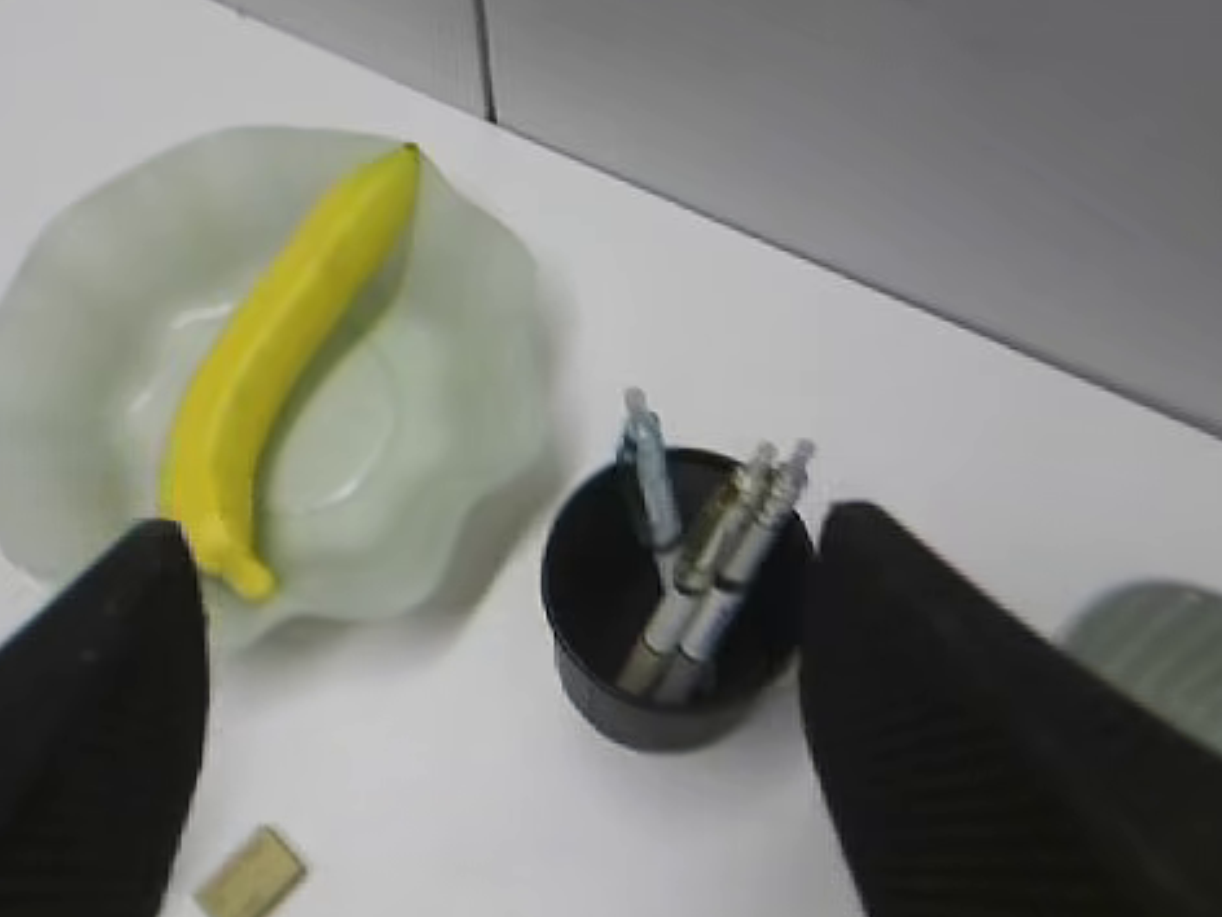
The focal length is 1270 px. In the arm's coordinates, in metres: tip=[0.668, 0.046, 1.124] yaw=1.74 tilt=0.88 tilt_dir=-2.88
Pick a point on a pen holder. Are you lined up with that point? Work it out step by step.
Pen holder: at (677, 669)
Going straight down, the gripper lands at: (607, 862)
Gap right in the image ~ 0.027 m
Gap up in the image ~ 0.056 m
Image right, in the arm's axes = (cos(yaw), sin(yaw)) = (cos(1.74), sin(1.74)) = (-0.168, 0.986)
Image up, in the arm's axes = (-sin(yaw), cos(yaw)) = (-0.986, -0.168)
Move = gap right * image right + gap up * image up = 0.027 * (-0.168, 0.986) + 0.056 * (-0.986, -0.168) = (-0.060, 0.017) m
New position = tip + move = (0.668, 0.046) + (-0.060, 0.017) = (0.608, 0.063) m
Distance to move = sqrt((-0.060)**2 + 0.017**2) = 0.062 m
Lined up (within 0.02 m)? 0.062 >= 0.02, so no
